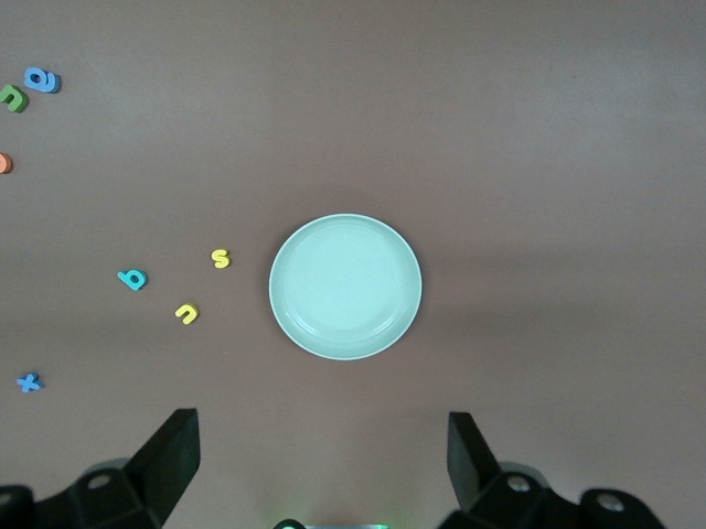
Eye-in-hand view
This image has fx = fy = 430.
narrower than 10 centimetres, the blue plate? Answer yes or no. No
